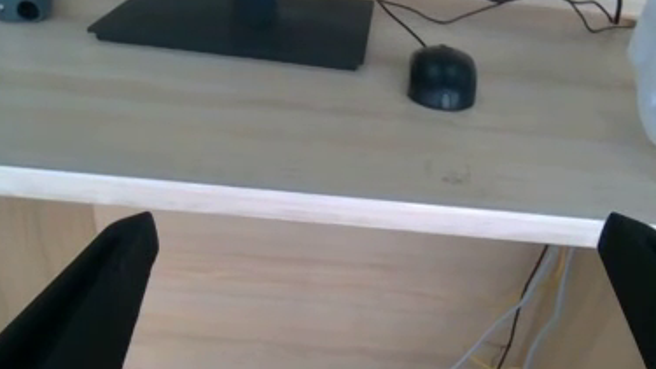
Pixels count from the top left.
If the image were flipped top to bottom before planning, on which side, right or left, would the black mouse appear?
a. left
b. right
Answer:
b. right
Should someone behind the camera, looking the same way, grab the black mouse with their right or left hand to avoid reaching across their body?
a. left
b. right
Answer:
b. right
